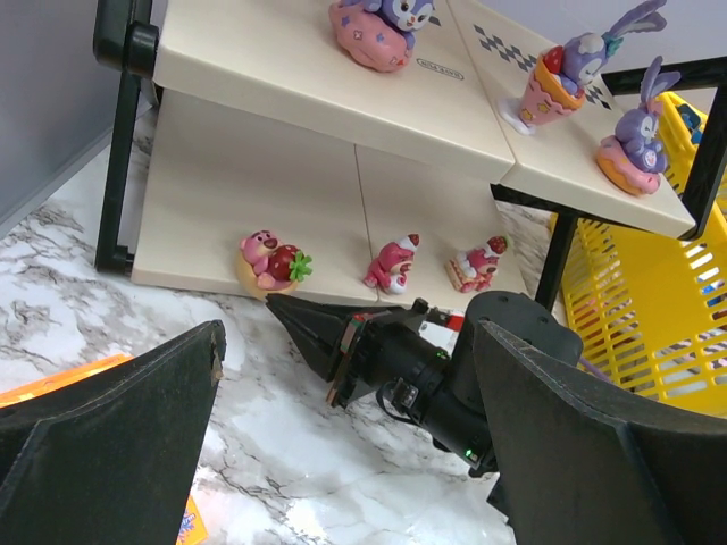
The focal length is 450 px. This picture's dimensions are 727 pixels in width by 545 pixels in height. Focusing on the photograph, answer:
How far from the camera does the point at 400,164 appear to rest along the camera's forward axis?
59.9 centimetres

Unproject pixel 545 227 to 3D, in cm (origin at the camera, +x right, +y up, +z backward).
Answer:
(29.9, 8.4, -74.1)

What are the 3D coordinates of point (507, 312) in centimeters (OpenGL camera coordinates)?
(8.7, -2.2, -27.5)

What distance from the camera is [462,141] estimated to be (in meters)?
0.29

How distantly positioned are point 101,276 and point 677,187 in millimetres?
601

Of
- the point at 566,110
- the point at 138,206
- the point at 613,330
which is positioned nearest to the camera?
the point at 566,110

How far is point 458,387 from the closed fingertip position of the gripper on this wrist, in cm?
16.4

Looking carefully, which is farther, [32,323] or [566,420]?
[32,323]

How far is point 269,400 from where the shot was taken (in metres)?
0.39

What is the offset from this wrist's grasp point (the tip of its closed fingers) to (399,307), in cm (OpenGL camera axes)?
(3.6, -0.7, -24.8)

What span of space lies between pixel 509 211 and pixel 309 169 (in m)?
0.36

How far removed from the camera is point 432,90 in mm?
311

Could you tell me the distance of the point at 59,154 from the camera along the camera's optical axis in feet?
1.34

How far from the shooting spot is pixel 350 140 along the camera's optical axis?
270 mm

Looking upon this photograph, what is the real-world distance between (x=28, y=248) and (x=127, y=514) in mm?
357

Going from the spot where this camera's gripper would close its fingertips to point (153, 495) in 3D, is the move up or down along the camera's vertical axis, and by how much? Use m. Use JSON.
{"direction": "down", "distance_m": 0.032}

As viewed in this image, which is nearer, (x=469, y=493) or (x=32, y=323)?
(x=32, y=323)

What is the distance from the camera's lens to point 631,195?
0.37 meters

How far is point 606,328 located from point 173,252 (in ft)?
1.66

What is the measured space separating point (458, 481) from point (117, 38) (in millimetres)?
434

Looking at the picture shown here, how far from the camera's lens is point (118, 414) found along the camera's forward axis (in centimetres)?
8.8

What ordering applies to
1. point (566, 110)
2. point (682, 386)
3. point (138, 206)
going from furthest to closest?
1. point (682, 386)
2. point (138, 206)
3. point (566, 110)

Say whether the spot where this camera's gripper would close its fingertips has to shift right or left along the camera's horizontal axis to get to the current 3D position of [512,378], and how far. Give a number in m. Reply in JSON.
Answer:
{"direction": "right", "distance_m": 0.043}

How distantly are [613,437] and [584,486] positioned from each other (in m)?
0.01

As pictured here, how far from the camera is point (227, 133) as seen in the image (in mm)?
485

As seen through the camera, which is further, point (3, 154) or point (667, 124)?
point (667, 124)

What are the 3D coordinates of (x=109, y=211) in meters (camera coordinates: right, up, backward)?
(-0.204, 0.052, -0.350)
